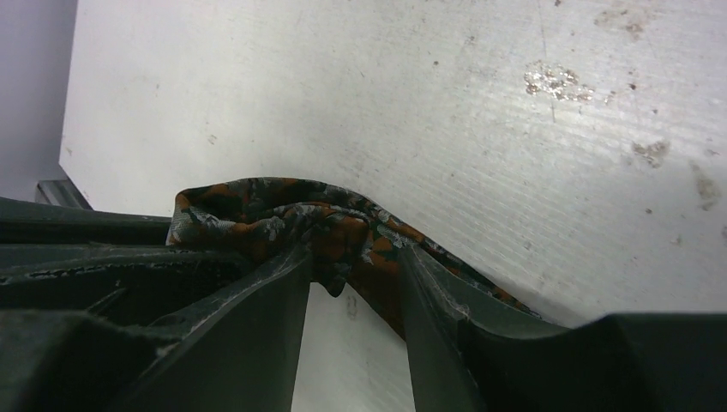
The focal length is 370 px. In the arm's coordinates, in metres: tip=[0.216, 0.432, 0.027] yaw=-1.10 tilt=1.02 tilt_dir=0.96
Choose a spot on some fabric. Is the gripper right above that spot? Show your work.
Fabric: pixel (250, 215)
Going straight down, the gripper lands at: (353, 251)
Gap right in the image ≈ -0.020 m
Gap up in the image ≈ 0.016 m
Image right, in the arm's axes = (cos(yaw), sin(yaw)) = (cos(-1.10), sin(-1.10)) = (0.454, -0.891)
Image up, in the arm's axes = (-sin(yaw), cos(yaw)) = (0.891, 0.454)
Move = gap right · image right + gap up · image up = -0.020 · (0.454, -0.891) + 0.016 · (0.891, 0.454) = (0.005, 0.025) m
Goal = tip + move = (0.216, 0.432) + (0.005, 0.025) = (0.221, 0.457) m
Distance to move = √(0.005² + 0.025²) = 0.025 m
Lined up (within 0.02 m)? 0.025 ≥ 0.02, so no
